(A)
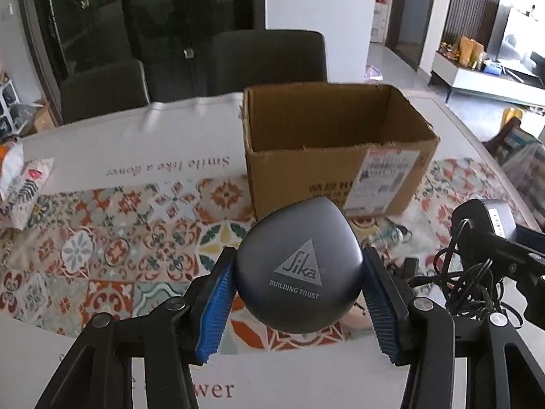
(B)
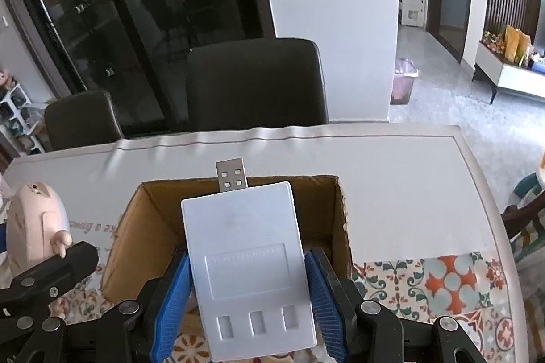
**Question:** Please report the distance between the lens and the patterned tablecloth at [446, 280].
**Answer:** Approximately 29.0 centimetres.

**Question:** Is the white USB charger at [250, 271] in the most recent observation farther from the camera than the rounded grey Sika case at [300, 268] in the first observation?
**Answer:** Yes.

